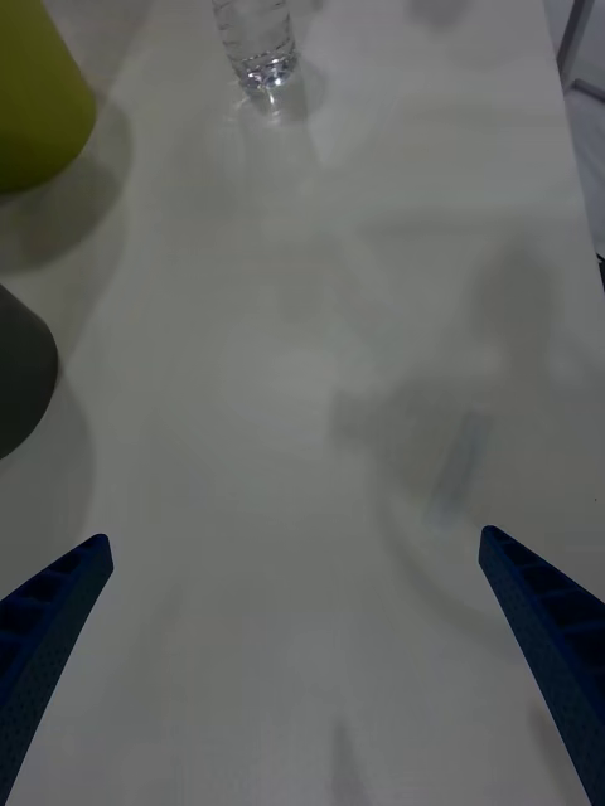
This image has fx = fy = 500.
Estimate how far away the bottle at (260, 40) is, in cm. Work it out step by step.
Physical size ~ 6.0 cm
Endpoints: (224, 47), (291, 35)
Apparent size = sqrt((291 - 224)**2 + (47 - 35)**2) = 68 px
Depth = focal length * physical size / apparent size = 500 * 6.0 / 68 = 44.1 cm
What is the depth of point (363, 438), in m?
0.347
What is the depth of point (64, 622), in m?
0.118
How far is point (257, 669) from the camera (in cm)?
31.5
